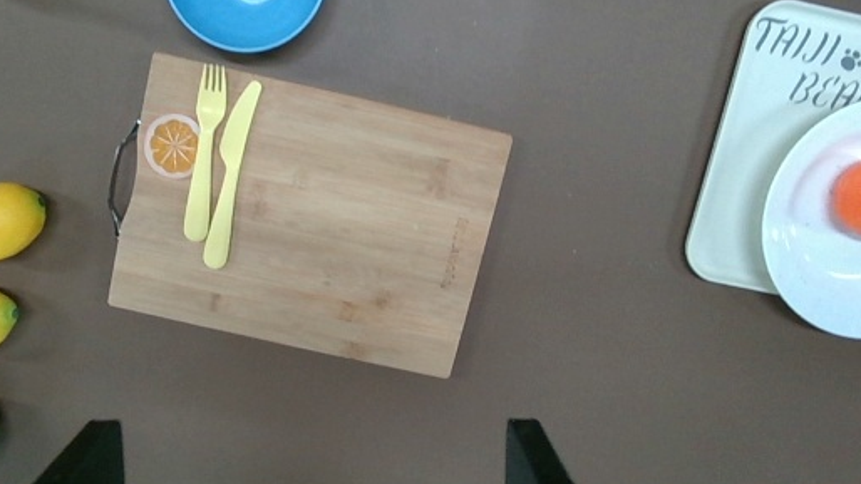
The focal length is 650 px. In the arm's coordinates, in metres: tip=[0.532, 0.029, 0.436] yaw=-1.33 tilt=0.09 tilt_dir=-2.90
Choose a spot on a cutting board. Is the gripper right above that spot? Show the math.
Cutting board: pixel (364, 198)
Where the gripper would land: (345, 175)
Error right in the image ≈ 0.016 m
Error up in the image ≈ -0.022 m
Image right, in the arm's axes = (cos(yaw), sin(yaw)) = (cos(-1.33), sin(-1.33)) = (0.238, -0.971)
Image up, in the arm's axes = (-sin(yaw), cos(yaw)) = (0.971, 0.238)
Move = error right × image right + error up × image up = 0.016 × (0.238, -0.971) + (-0.022) × (0.971, 0.238) = (-0.018, -0.021) m
Target = tip + move = (0.532, 0.029) + (-0.018, -0.021) = (0.514, 0.008) m
Distance to move = √((-0.018)² + (-0.021)²) = 0.028 m
Lined up (within 0.02 m)? 0.028 ≥ 0.02, so no
